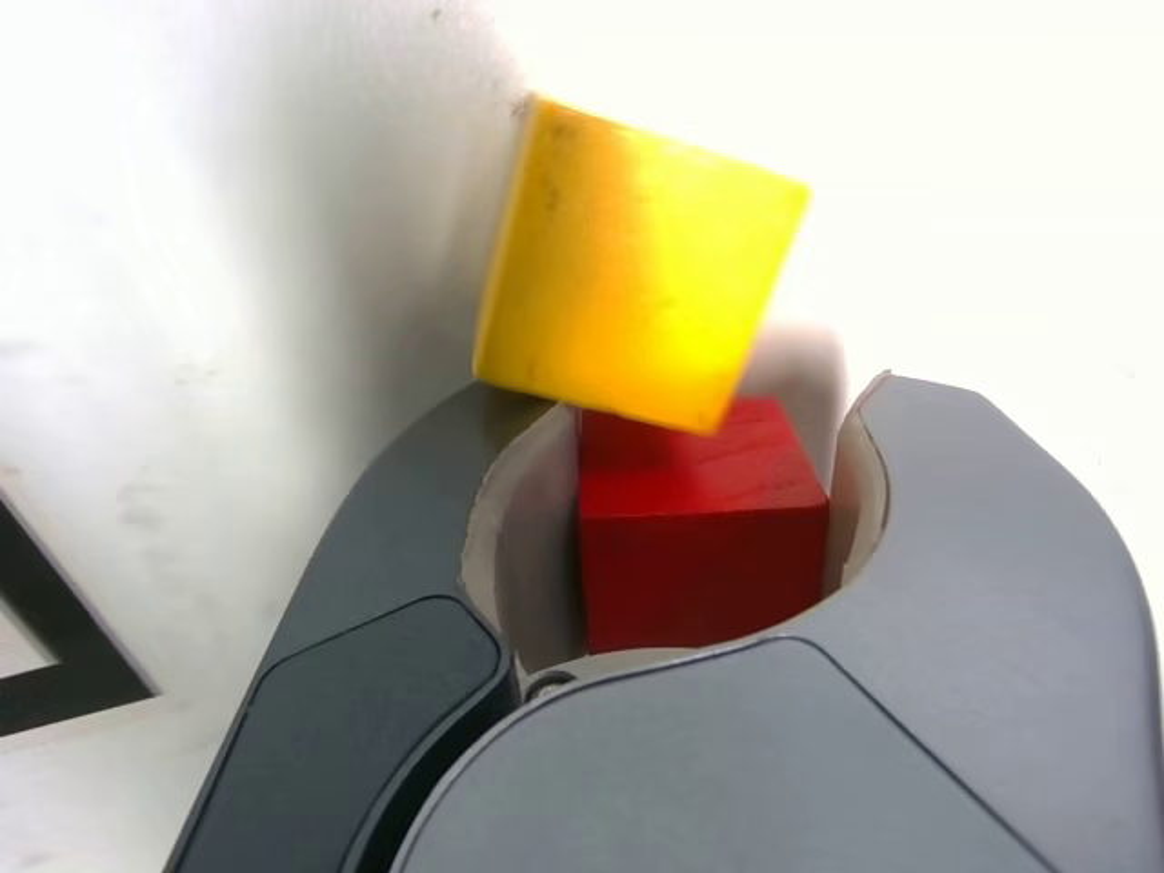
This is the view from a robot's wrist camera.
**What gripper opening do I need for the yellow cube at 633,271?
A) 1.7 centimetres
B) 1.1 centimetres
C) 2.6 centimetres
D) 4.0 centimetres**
D

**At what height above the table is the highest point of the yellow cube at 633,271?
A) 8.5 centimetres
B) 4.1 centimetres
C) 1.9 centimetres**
B

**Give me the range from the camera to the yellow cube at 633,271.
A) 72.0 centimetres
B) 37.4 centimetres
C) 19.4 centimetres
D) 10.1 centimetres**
D

